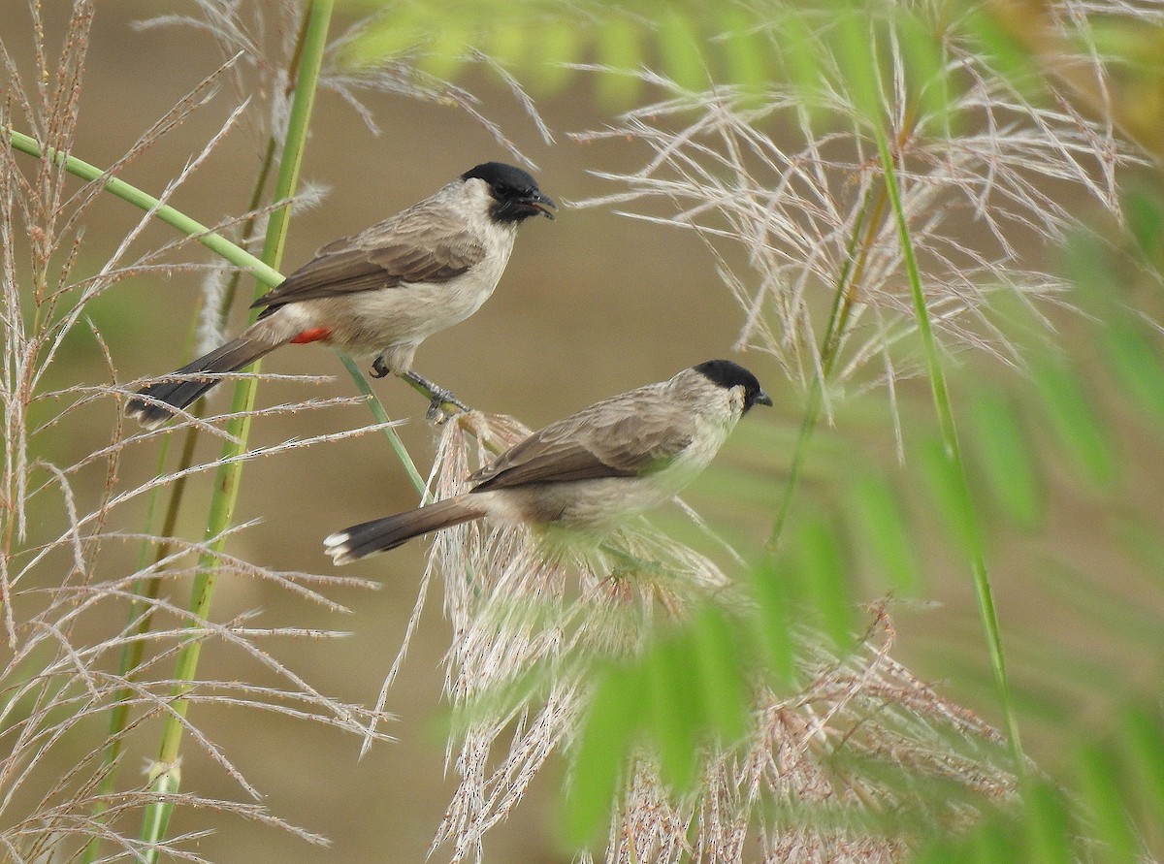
**Question:** Checking: how far is the bird @ (586,464) from my camera right now? Reply in plain English.
**Answer:** Depth: 802 mm.

**Question:** Checking: how far is the green leaf @ (600,752) from my camera right now? Reply in plain English.
**Answer:** 457 mm from the camera.

**Question:** In three-dimensional space, how far apart are the green leaf @ (600,752) and the bird @ (586,464)? Reply in plain English.
**Answer:** About 351 mm apart.

**Question:** Point (1116,347) — depth? Reply in plain English.
**Answer:** Around 456 mm.

**Question:** Find the depth of point (266,102). Reply in plain English.
**Answer:** 756 mm, roughly.

**Question:** Need depth of point (744,490) from the camera. Reply in plain English.
**Answer:** I'd estimate 488 mm.

**Question:** Depth to point (962,480), please. Reply in plain English.
**Answer:** The depth is 451 mm.

